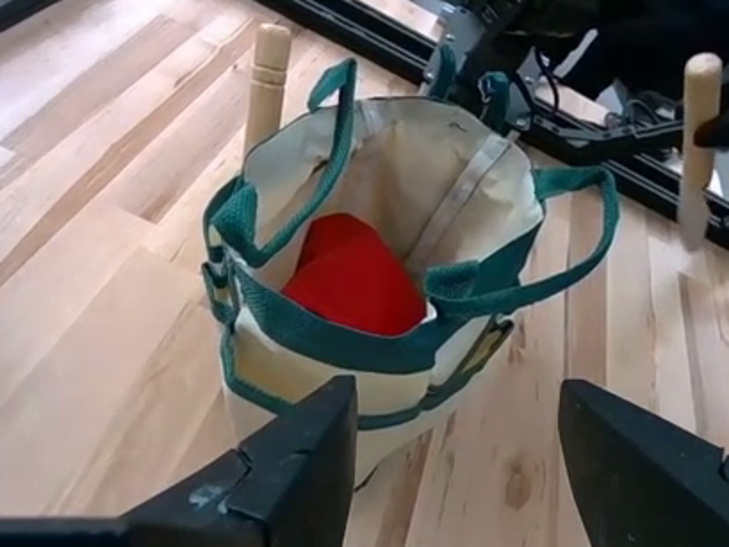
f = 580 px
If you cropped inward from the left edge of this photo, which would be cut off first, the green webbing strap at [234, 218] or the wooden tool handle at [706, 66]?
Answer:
the green webbing strap
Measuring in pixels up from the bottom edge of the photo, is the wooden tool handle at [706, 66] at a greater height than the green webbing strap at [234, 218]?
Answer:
yes
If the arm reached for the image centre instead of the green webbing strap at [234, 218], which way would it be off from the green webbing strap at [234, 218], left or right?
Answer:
right
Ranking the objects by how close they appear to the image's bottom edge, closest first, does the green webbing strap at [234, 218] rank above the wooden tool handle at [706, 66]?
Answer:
yes
